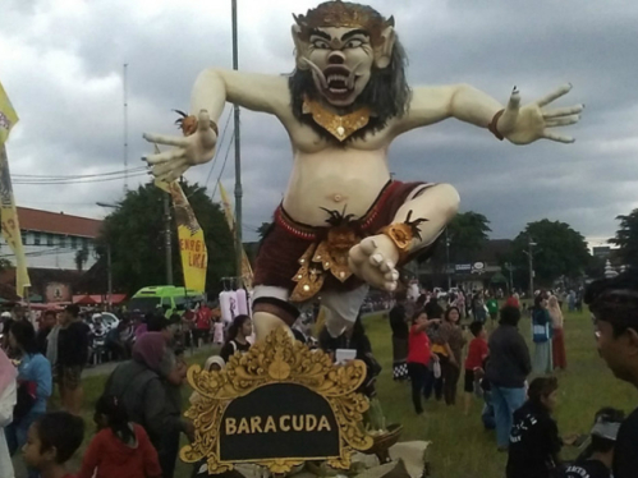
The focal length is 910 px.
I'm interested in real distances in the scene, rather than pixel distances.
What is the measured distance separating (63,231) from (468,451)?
53628 mm

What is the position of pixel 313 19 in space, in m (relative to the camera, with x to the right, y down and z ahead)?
(-0.02, -1.03, 4.25)

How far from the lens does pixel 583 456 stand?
3.01 meters

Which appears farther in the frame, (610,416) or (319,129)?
(319,129)

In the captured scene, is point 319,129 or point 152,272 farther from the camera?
point 152,272

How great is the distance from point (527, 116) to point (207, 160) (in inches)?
57.7

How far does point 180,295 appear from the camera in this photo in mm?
24652

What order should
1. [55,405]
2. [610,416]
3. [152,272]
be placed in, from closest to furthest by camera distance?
1. [610,416]
2. [55,405]
3. [152,272]

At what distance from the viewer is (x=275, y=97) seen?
447cm

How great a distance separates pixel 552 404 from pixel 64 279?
49.6 metres

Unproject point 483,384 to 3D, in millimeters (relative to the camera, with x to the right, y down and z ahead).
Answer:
(1405, 1236, 7681)

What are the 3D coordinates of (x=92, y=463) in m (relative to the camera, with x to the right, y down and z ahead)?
(-0.98, 0.97, 3.99)

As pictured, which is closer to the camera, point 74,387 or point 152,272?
point 74,387

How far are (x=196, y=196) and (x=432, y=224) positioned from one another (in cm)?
3416

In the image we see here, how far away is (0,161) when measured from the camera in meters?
10.7

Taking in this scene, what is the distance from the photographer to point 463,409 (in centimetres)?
987

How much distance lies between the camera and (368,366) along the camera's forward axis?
5.00 meters

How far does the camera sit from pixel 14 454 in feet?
22.1

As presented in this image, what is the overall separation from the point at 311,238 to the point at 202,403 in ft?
3.07

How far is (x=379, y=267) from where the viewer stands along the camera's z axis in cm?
362

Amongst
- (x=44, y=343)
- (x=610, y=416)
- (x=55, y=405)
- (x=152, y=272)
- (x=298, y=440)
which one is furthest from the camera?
(x=152, y=272)

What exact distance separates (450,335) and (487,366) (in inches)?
104

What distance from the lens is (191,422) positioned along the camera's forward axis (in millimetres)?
4345
